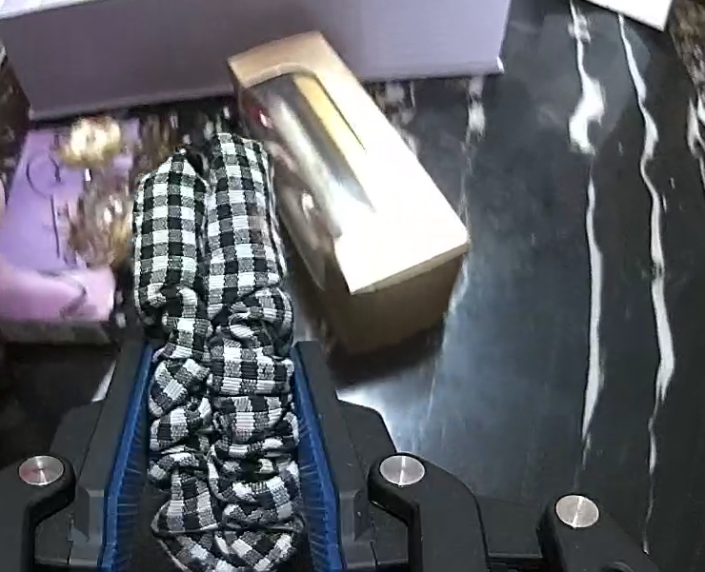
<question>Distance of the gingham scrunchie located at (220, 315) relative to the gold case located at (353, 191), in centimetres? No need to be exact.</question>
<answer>About 7 centimetres</answer>
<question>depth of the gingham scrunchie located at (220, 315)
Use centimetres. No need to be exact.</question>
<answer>About 11 centimetres</answer>
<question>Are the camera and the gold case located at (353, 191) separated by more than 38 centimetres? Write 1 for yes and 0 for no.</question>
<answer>0</answer>
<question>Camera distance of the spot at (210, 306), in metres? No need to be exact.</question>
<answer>About 0.11 metres</answer>
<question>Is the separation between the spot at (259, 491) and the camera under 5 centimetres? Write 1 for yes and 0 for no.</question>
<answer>0</answer>
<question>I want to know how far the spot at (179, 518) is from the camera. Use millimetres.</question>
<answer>About 99 millimetres</answer>
